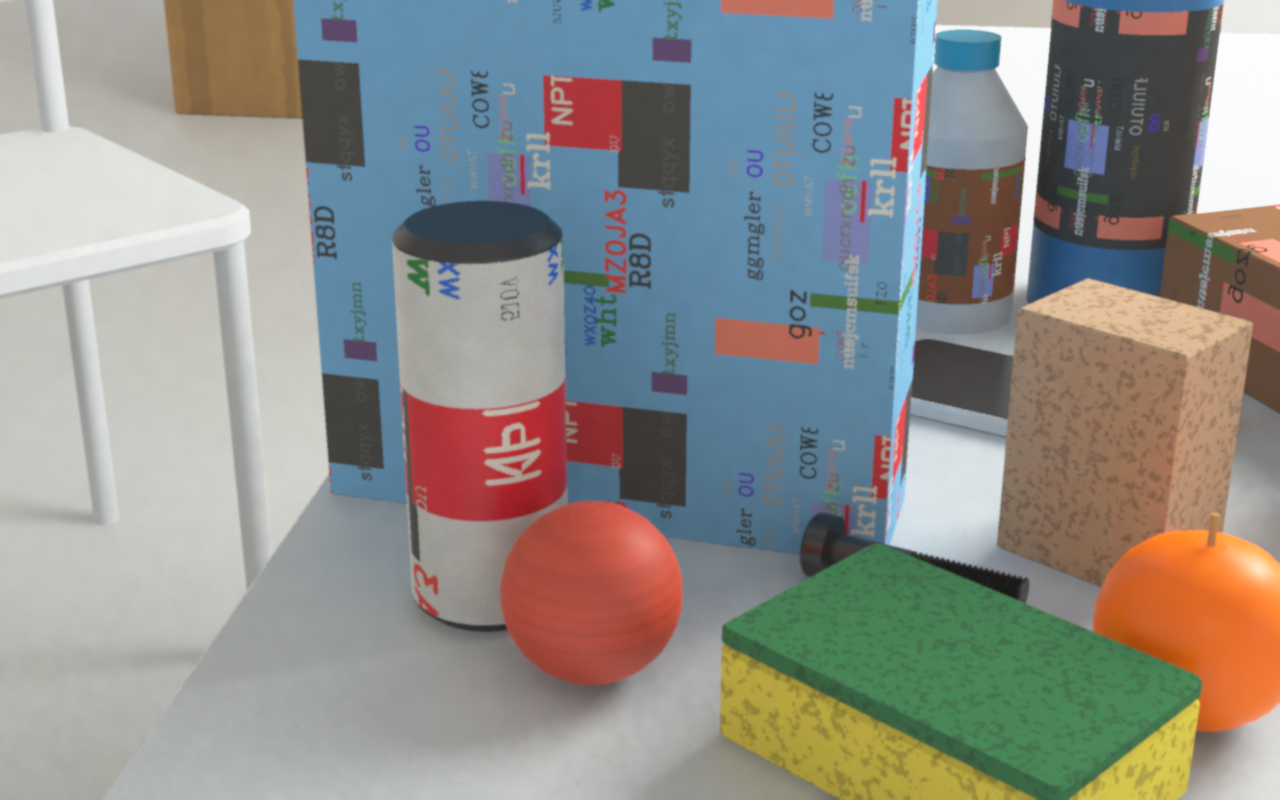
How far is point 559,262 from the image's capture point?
0.551m

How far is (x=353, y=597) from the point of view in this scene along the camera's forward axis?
1.986ft

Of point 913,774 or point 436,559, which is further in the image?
point 436,559

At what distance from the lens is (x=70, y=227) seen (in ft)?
5.087

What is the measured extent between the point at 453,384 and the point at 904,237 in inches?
6.13

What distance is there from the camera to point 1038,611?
0.521 meters

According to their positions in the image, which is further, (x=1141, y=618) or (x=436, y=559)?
(x=436, y=559)

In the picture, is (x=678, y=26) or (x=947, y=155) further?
(x=947, y=155)

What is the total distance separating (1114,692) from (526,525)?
0.191 m

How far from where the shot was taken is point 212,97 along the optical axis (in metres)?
3.766

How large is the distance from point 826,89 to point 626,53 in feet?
0.219

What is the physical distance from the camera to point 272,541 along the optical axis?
1995 mm

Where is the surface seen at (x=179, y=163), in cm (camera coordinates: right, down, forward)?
(-89.3, -45.9, 344.0)

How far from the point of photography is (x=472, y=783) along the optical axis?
507mm

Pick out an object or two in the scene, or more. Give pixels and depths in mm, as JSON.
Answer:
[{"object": "can", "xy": [478, 395], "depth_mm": 547}, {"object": "ball", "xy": [591, 593], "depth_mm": 523}]

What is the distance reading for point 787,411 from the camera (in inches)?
24.12

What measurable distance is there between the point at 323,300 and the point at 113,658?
1228 mm

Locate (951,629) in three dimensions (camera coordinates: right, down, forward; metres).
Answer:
(0.090, 0.066, 0.511)
